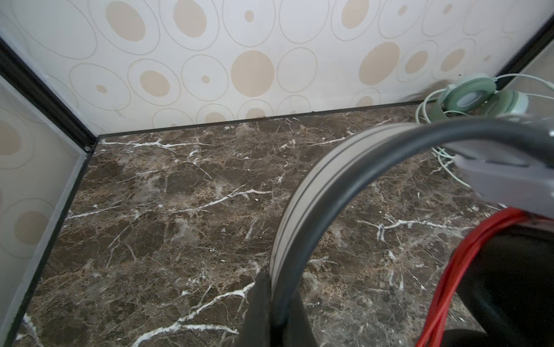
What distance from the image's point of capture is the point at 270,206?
38.9 centimetres

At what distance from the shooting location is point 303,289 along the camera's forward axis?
311mm

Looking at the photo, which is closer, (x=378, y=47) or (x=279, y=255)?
(x=279, y=255)

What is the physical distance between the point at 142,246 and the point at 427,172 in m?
0.601

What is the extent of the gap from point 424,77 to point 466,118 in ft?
2.197

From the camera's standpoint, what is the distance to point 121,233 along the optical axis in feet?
1.154

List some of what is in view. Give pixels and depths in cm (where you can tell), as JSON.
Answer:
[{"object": "red cord", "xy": [449, 270]}, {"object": "mint green headphones", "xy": [479, 96], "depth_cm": 50.6}]

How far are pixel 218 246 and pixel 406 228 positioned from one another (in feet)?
1.161

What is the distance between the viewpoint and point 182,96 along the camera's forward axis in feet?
1.559

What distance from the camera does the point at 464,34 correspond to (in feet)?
1.601

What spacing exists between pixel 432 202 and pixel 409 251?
0.410 ft

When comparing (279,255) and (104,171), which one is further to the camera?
(104,171)

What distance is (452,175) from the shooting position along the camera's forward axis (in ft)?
1.415

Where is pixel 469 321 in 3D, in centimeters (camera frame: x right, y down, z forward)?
(29.5, 21.0, 29.3)

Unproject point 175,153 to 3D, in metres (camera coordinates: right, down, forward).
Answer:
(-0.233, -0.042, 0.452)

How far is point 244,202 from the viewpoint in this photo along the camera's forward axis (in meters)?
0.390

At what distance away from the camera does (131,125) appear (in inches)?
19.82

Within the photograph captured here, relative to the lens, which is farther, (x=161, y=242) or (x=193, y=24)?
(x=193, y=24)
